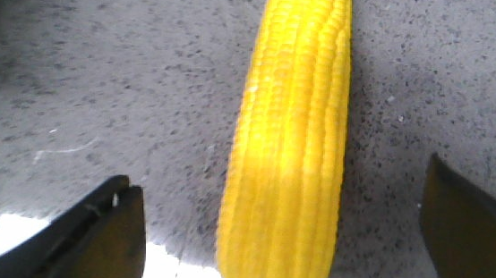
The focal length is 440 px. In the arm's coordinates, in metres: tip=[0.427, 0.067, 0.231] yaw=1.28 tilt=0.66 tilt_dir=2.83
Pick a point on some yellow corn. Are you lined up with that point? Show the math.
Yellow corn: pixel (279, 207)
Where the gripper would land, going straight down: (280, 209)
Offset right in the image ≈ 0.000 m
Offset up in the image ≈ 0.001 m
Image right, in the arm's axes = (cos(yaw), sin(yaw)) = (cos(1.28), sin(1.28)) = (0.287, 0.958)
Image up, in the arm's axes = (-sin(yaw), cos(yaw)) = (-0.958, 0.287)
Move = offset right × image right + offset up × image up = 0.000 × (0.287, 0.958) + 0.001 × (-0.958, 0.287) = (-0.001, 0.000) m
New position = tip + move = (0.427, 0.067) + (-0.001, 0.000) = (0.426, 0.067) m
Length of the move = √((-0.001)² + 0.000²) = 0.001 m
Lined up (within 0.02 m)? 0.001 < 0.02, so yes
